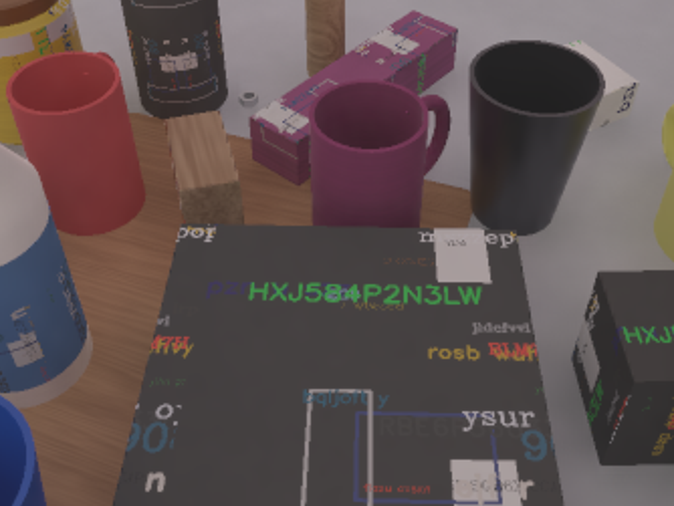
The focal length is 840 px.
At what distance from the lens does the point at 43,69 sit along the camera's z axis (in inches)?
20.05

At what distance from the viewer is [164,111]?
1.983ft

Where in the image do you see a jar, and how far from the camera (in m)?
[1, 29], 0.530 m

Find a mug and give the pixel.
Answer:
(79,142)

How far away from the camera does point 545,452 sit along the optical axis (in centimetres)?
36.9

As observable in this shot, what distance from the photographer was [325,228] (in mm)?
464

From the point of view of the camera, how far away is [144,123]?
0.616 metres

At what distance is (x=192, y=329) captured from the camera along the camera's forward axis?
417 millimetres

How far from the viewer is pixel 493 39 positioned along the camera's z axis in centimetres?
69.5

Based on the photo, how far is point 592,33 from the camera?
0.701 m
